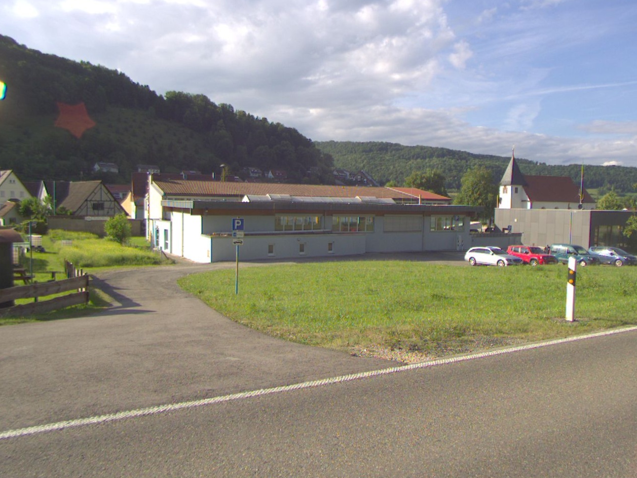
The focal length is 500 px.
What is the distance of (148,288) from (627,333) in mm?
16454

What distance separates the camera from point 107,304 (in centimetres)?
1395

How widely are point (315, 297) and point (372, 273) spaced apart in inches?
392

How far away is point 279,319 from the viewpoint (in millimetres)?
10332

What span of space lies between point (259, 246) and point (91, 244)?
15.7 meters

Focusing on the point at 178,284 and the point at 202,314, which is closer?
the point at 202,314

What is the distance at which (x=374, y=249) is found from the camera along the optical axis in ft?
162

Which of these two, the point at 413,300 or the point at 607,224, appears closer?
the point at 413,300

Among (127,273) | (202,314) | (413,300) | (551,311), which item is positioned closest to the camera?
(551,311)

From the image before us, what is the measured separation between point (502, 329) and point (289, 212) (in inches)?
1541

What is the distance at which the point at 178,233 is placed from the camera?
163 ft

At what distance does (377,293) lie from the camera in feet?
51.3

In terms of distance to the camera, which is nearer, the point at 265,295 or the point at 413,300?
the point at 413,300

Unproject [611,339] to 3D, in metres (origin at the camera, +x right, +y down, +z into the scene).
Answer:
(4.08, 1.34, 7.11)

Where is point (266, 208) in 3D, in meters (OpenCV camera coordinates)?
(-4.71, -2.64, 45.27)

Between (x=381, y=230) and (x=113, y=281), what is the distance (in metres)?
32.7

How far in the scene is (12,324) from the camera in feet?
30.0

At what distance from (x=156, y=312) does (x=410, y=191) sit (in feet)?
222

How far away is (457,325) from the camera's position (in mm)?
7903

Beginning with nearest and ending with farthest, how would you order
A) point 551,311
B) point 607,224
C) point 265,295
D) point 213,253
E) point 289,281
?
point 551,311 < point 265,295 < point 289,281 < point 213,253 < point 607,224

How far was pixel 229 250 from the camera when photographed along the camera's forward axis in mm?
40829

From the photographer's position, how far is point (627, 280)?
18.8 m

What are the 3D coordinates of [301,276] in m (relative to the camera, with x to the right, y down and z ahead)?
(-0.85, 1.70, 24.06)
